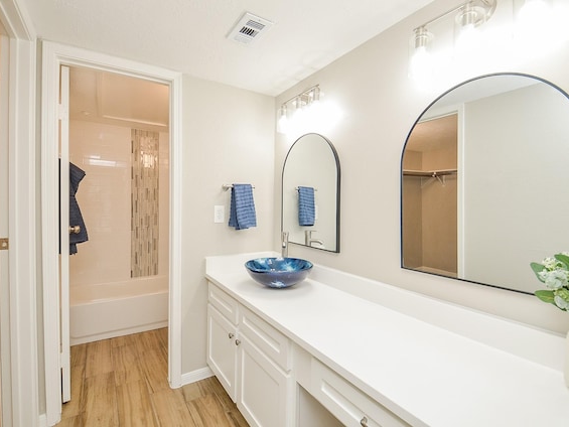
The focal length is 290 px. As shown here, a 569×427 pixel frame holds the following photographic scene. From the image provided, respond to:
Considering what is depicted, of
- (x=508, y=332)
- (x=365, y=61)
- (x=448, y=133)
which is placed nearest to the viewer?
(x=508, y=332)

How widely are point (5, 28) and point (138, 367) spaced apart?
7.64 feet

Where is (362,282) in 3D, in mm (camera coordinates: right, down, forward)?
(427, 379, 1596)

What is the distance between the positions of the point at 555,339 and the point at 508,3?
1.19m

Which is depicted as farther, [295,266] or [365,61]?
[295,266]

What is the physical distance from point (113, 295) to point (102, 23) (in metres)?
2.84

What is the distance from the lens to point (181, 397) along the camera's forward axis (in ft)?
6.48

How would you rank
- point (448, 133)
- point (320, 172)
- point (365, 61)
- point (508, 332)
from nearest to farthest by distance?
point (508, 332)
point (448, 133)
point (365, 61)
point (320, 172)

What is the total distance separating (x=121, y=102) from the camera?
9.17 feet

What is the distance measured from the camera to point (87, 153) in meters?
3.28

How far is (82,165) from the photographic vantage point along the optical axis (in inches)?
128

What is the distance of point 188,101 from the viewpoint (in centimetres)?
208

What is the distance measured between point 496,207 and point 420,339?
0.59 m

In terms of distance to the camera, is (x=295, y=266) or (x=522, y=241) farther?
(x=295, y=266)

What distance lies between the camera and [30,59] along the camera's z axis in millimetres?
1592

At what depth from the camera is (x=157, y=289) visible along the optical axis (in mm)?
3547

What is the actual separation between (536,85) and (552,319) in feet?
2.63

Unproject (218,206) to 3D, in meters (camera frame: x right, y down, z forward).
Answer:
(-0.50, -0.05, 2.21)

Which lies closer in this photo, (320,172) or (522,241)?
(522,241)

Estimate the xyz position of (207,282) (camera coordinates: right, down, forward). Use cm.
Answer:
(-57, 51, 217)

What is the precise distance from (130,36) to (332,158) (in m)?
1.34

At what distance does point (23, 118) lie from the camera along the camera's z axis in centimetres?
159

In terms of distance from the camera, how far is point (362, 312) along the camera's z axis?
4.63ft
